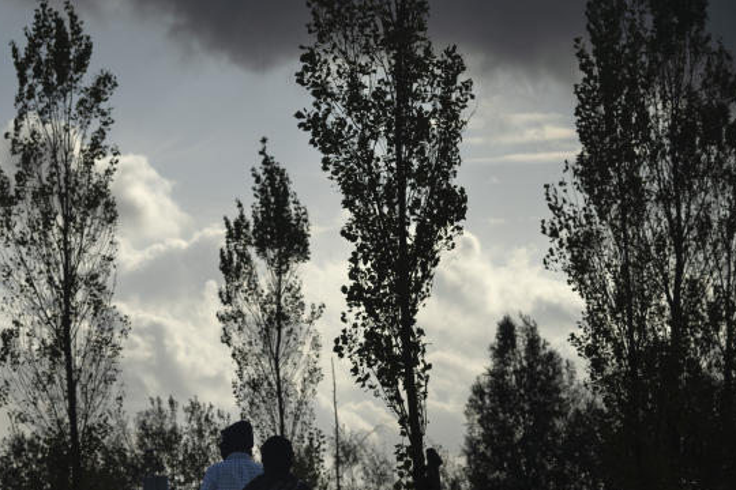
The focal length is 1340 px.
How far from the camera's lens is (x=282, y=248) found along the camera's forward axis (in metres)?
44.3

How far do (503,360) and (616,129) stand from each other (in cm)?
3966

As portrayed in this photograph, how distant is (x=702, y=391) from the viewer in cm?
4091

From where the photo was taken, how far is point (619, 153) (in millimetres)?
31781

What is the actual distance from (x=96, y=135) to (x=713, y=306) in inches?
790

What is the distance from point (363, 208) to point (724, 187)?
993 inches

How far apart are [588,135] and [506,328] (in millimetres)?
40435

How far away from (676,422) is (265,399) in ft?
55.9

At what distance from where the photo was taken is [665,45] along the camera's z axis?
123ft

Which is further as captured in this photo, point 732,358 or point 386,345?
point 732,358

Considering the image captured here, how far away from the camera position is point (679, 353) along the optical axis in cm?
3225

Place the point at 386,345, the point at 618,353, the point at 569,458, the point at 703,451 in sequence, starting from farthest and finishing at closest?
the point at 569,458
the point at 703,451
the point at 618,353
the point at 386,345

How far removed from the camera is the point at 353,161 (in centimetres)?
1940

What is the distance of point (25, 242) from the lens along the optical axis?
33.1 meters

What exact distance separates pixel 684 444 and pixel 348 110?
21.9 meters

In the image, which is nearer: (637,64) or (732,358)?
(637,64)

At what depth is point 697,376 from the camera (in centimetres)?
3733

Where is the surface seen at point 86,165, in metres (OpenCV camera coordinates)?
(-7.16, -2.04, 33.74)

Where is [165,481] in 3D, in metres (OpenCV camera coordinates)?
(-3.67, 4.29, 23.98)

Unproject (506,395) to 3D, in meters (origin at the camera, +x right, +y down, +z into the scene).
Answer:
(7.01, 7.66, 68.36)

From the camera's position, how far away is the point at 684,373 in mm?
32434

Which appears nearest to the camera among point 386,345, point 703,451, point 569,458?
point 386,345

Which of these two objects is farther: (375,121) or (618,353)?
(618,353)
